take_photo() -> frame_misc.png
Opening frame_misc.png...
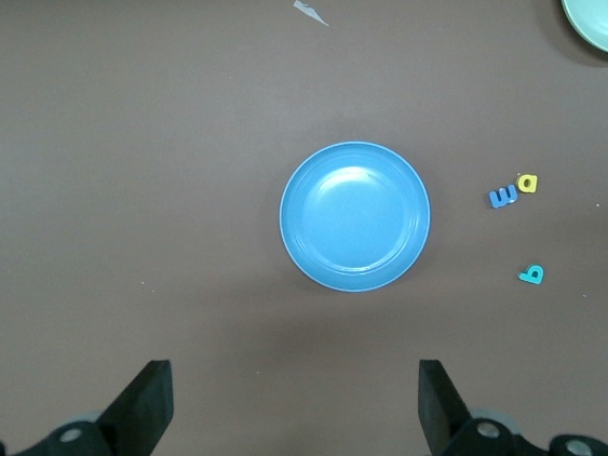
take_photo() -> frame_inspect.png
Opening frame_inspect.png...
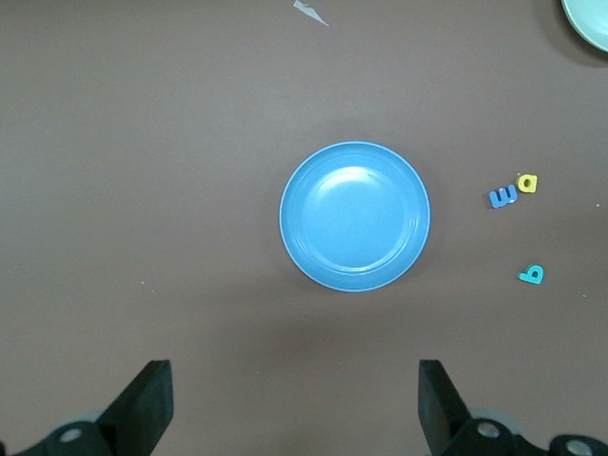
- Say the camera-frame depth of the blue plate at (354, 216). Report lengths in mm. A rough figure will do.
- 564mm.
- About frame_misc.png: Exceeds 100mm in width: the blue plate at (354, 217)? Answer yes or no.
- Yes.
